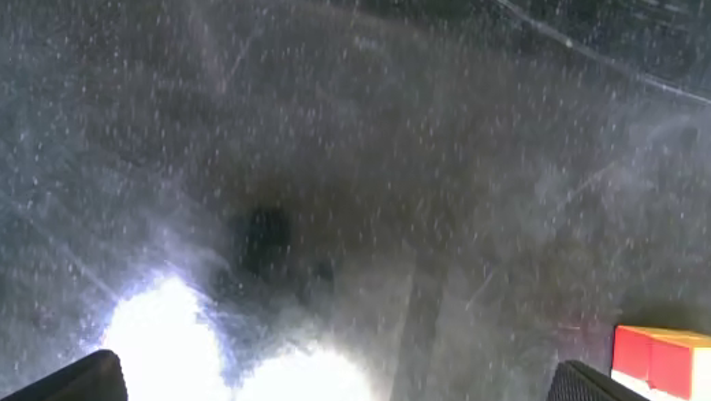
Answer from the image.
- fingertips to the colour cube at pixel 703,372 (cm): 20.4
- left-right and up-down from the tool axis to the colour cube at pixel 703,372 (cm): 16.9 right, 8.4 down
